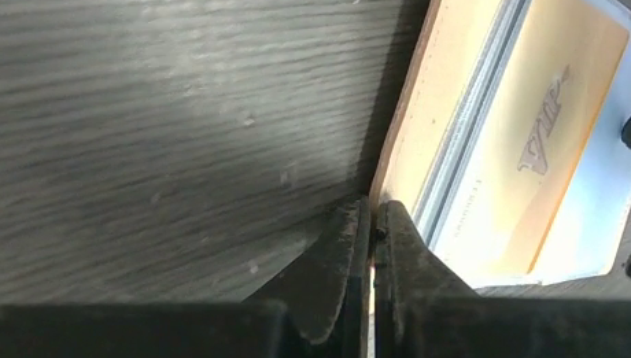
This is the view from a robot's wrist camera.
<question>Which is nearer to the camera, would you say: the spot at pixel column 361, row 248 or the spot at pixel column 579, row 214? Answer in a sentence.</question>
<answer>The spot at pixel column 361, row 248 is nearer.</answer>
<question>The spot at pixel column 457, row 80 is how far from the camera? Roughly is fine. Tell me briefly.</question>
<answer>Looks like 14 cm.</answer>
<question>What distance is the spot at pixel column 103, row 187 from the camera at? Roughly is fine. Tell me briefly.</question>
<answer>Looks like 11 cm.</answer>
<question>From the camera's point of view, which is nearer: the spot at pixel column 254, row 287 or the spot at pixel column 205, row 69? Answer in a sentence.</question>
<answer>The spot at pixel column 205, row 69 is nearer.</answer>
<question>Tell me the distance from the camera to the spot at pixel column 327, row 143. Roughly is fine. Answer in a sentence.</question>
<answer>The camera is 14 cm from the spot at pixel column 327, row 143.</answer>
